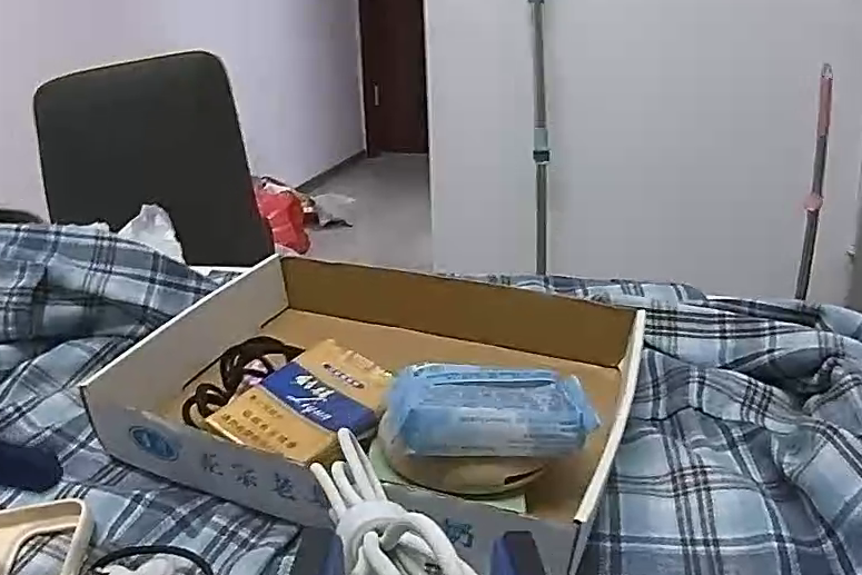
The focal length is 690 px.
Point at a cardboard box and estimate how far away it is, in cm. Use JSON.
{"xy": [395, 316], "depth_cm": 43.4}
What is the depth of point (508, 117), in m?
1.355
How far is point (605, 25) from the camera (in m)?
1.199
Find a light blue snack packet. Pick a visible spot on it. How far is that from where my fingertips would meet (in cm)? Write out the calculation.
Where the fingertips would meet: at (412, 562), depth ≈ 12.9 cm
Light blue snack packet: at (444, 410), depth ≈ 26.4 cm
Ahead = object depth − fingertip depth = 26.4 − 12.9 = 13.5 cm
Right of the fingertips ≈ 1.3 cm
Down from the fingertips ≈ -2.2 cm
Total distance = √(ahead² + right² + down²) = √(13.5² + 1.3² + (-2.2)²) = 13.7 cm
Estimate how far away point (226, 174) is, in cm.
116.0
